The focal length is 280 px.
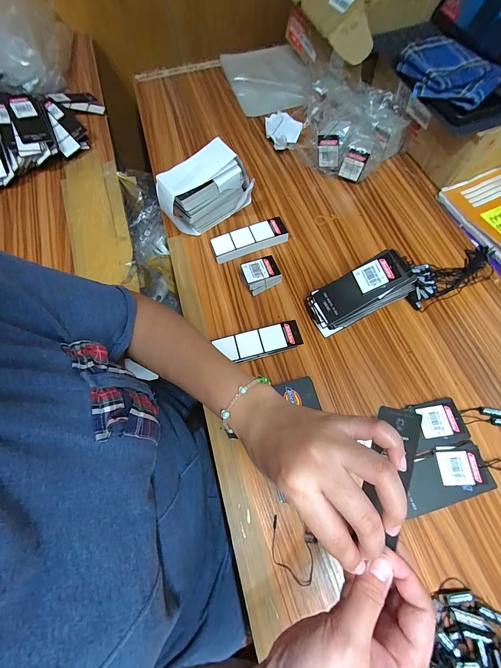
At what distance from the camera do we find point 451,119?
0.415 meters

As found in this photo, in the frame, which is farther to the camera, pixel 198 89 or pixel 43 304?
pixel 198 89

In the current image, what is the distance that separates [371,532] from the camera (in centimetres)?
15.8

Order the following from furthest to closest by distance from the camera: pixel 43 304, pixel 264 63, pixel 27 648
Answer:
pixel 264 63, pixel 43 304, pixel 27 648

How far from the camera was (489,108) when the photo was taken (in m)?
0.396

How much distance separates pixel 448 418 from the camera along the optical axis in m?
0.345

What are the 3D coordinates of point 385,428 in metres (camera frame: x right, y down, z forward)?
(0.085, 0.060, 0.180)

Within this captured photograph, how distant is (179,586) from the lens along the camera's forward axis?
284mm

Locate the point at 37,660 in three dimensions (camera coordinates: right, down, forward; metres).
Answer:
(-0.107, 0.164, 0.143)

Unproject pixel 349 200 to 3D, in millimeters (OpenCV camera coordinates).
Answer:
(176, -237, 508)

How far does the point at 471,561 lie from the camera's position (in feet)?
0.977

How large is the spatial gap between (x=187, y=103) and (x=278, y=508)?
2.540 ft

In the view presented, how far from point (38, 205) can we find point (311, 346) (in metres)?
0.581

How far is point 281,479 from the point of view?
17.5 centimetres

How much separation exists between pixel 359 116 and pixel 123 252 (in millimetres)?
452

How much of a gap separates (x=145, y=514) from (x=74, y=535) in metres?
0.052

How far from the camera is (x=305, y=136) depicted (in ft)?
1.805

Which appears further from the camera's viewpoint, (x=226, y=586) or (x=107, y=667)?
(x=226, y=586)

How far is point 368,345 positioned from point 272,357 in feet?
0.437

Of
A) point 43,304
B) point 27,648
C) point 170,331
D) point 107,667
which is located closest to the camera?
point 27,648

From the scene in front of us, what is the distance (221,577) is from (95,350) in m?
0.358

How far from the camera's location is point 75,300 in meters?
0.247

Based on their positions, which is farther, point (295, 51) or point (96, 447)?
point (295, 51)
